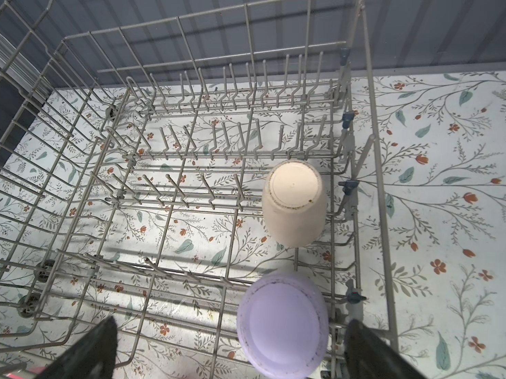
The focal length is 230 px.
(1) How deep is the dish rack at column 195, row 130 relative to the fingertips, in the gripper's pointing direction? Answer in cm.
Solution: 43cm
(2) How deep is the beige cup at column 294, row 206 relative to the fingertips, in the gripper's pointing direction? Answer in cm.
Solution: 12cm
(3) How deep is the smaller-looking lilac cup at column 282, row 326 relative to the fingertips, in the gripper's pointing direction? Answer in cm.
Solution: 4cm
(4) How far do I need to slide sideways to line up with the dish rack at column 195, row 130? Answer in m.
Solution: left by 0.07m
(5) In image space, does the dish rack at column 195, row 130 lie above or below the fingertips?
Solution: above
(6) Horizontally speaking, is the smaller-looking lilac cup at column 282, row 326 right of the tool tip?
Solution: yes
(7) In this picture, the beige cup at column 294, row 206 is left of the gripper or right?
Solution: right
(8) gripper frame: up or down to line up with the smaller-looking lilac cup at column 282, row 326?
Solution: down
